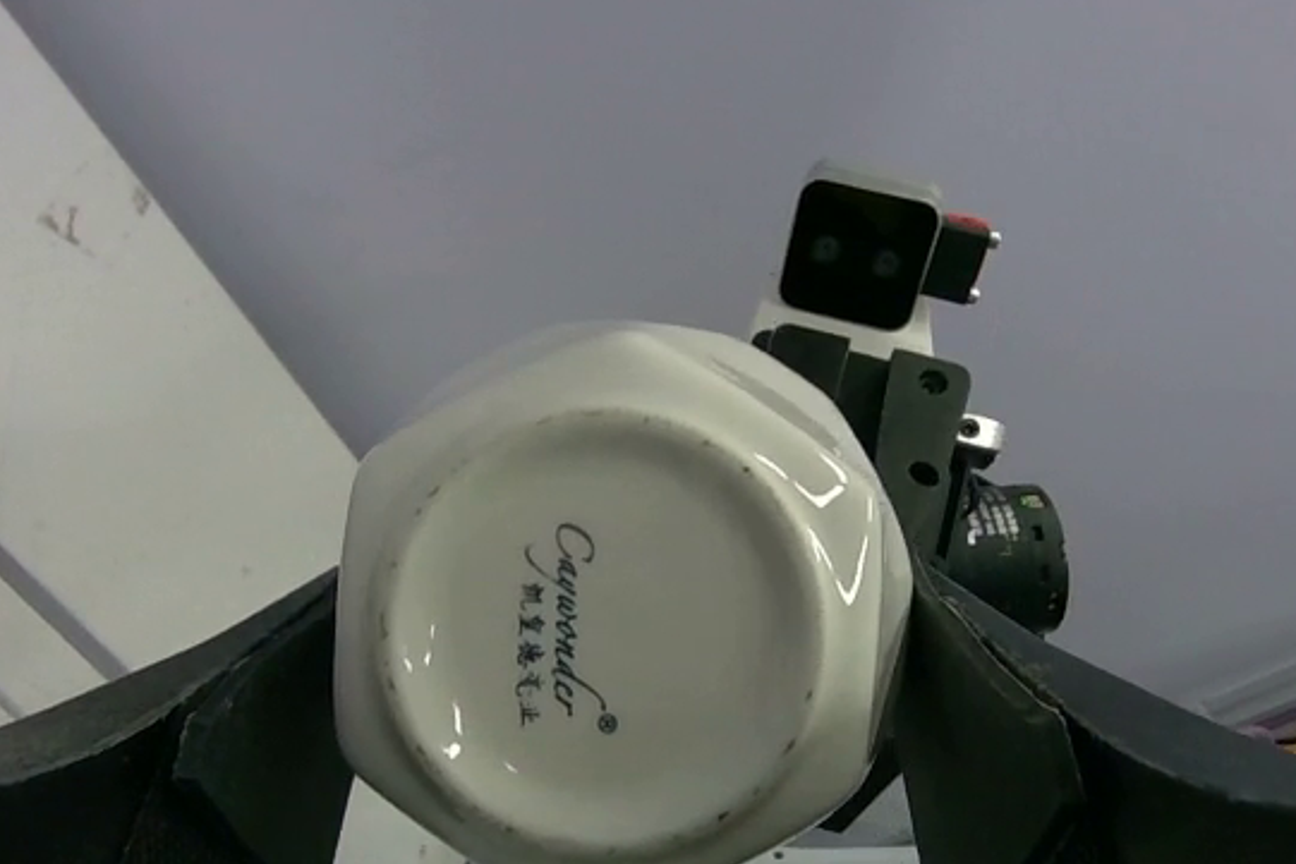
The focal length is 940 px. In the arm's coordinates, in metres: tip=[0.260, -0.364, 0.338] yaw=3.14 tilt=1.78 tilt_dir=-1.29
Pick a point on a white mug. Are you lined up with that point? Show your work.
White mug: pixel (626, 597)
Going straight down, the gripper lands: below the picture
Offset right in the picture ≈ -0.023 m
Offset up in the picture ≈ -0.034 m, ignoring height (the point only appears above the landing spot because of the viewpoint)
Picture right, in the arm's axes = (cos(yaw), sin(yaw)) = (cos(3.14), sin(3.14)) = (-1.000, 0.002)
Picture up, in the arm's axes = (-sin(yaw), cos(yaw)) = (-0.002, -1.000)
Move = offset right * picture right + offset up * picture up = -0.023 * (-1.000, 0.002) + (-0.034) * (-0.002, -1.000) = (0.023, 0.034) m
New position = tip + move = (0.260, -0.364) + (0.023, 0.034) = (0.283, -0.330) m
Length of the move = sqrt(0.023^2 + 0.034^2) = 0.041 m
Lined up (within 0.02 m)? 0.041 >= 0.02, so no
